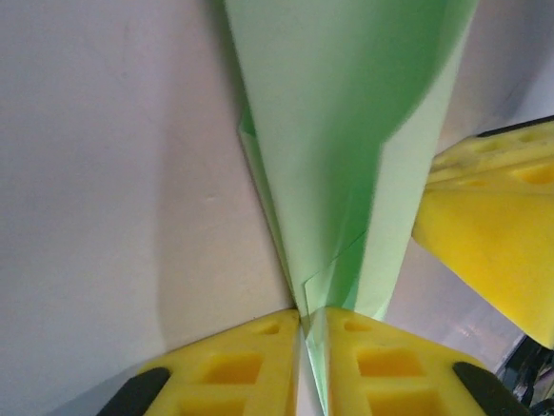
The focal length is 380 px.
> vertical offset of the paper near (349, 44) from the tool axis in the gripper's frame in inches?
2.6 in up
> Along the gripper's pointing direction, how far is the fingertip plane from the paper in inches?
approx. 0.2 in
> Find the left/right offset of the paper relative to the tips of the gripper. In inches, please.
0.3 in to the right
